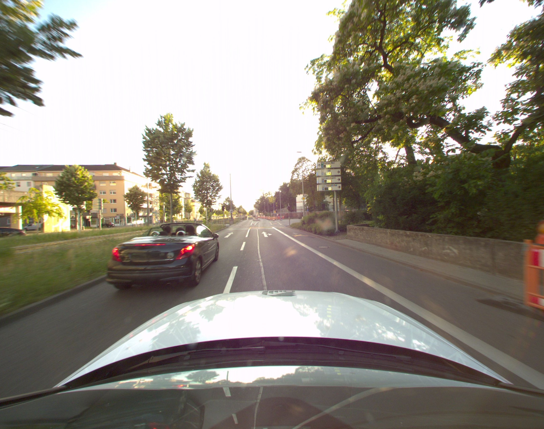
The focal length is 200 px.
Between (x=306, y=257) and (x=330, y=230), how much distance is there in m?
6.98

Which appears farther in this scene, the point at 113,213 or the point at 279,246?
the point at 113,213

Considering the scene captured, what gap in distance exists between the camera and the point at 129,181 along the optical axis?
65.0 metres

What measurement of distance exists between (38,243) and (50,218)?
966 inches

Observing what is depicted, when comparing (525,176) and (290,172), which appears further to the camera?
(290,172)

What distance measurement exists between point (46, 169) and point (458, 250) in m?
94.5

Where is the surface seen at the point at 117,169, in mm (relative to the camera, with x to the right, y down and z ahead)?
(-49581, -13558, 63658)

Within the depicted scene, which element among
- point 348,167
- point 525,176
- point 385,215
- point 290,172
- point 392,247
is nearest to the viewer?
point 525,176

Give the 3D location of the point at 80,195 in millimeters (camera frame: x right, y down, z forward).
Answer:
(-19765, -1828, 20623)

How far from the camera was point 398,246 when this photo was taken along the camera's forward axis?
300 inches

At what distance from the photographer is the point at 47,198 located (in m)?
30.5

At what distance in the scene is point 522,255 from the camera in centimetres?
315

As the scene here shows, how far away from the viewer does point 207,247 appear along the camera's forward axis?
5383 millimetres

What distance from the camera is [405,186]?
9.74 m

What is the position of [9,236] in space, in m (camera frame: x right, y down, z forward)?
(-18.94, 1.62, 14.47)

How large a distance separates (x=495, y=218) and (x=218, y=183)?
20974 millimetres

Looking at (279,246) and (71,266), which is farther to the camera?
(279,246)

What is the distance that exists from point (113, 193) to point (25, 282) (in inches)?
2887

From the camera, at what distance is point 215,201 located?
22205 mm

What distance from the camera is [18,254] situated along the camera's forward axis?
6.66 meters

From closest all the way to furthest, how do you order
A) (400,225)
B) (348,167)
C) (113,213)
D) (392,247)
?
(392,247), (400,225), (348,167), (113,213)

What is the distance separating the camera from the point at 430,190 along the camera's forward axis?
910 cm

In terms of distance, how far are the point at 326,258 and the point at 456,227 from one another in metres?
5.26
